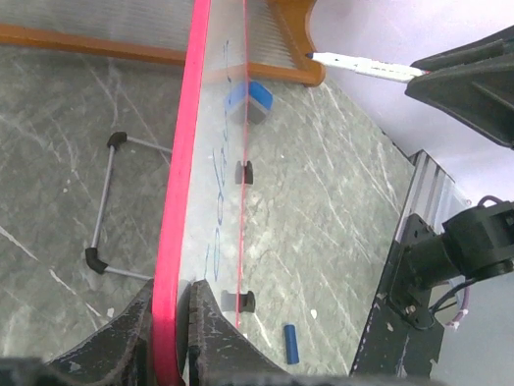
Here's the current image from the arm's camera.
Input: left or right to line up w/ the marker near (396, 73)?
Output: Right.
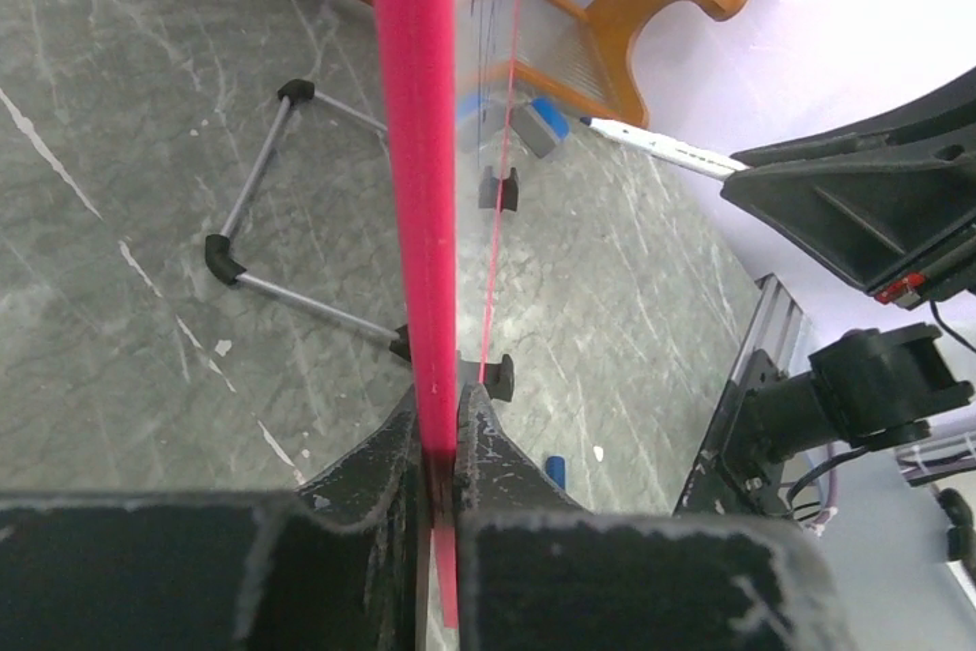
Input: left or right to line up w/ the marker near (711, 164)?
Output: Right.
